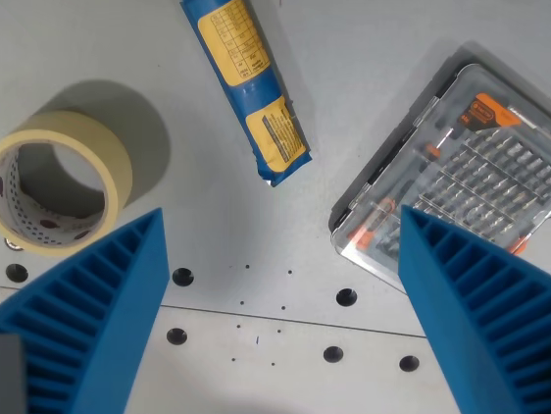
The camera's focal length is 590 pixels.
viewer distance to the blue bag @ (243, 73) (cm) ... 40
the surface at (54, 119) depth from viewpoint (cm) ... 42
the table @ (381, 32) camera range (cm) ... 42
the surface at (282, 88) depth estimate (cm) ... 43
